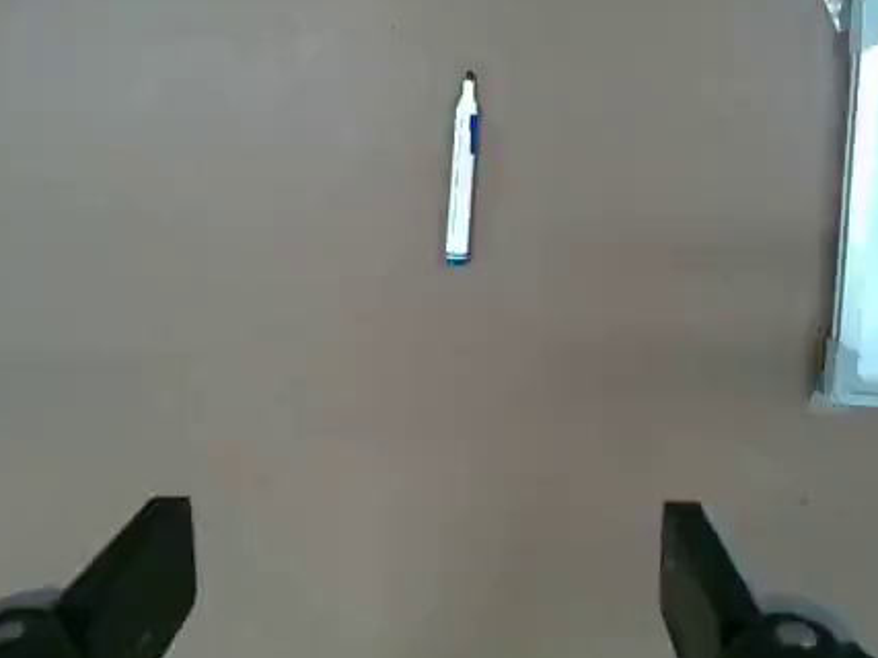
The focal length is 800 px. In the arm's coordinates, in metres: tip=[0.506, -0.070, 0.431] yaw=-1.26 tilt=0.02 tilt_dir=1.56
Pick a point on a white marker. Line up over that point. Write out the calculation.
White marker: pixel (467, 110)
Spot straight below the gripper: (485, 253)
Offset right in the image ≈ -0.013 m
Offset up in the image ≈ 0.103 m
Image right, in the arm's axes = (cos(yaw), sin(yaw)) = (cos(-1.26), sin(-1.26)) = (0.306, -0.952)
Image up, in the arm's axes = (-sin(yaw), cos(yaw)) = (0.952, 0.306)
Move = offset right × image right + offset up × image up = -0.013 × (0.306, -0.952) + 0.103 × (0.952, 0.306) = (0.094, 0.044) m
Goal = tip + move = (0.506, -0.070) + (0.094, 0.044) = (0.600, -0.026) m
Distance to move = √(0.094² + 0.044²) = 0.104 m
Lined up already (within 0.02 m)? 0.104 ≥ 0.02, so no
